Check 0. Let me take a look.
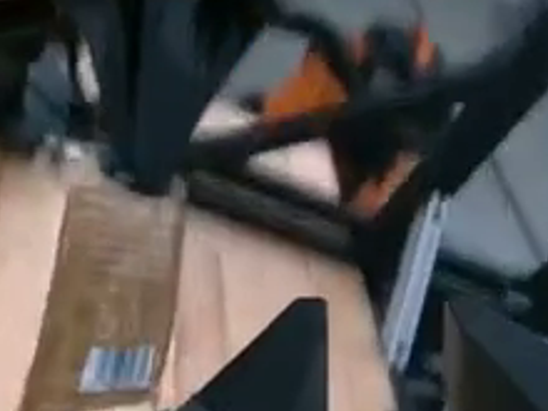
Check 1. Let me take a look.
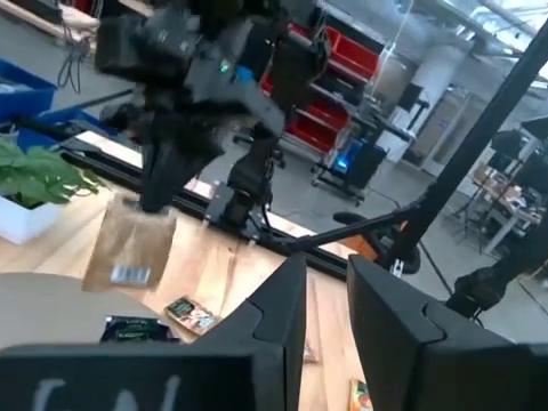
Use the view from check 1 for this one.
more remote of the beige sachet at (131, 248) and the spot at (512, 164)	The spot at (512, 164).
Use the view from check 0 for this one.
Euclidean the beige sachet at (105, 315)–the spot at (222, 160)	44.5 centimeters.
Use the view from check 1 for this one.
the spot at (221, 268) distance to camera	68.1 centimeters.
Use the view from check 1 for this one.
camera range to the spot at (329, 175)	418.1 centimeters.
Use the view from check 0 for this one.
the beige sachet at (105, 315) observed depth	21.7 centimeters.
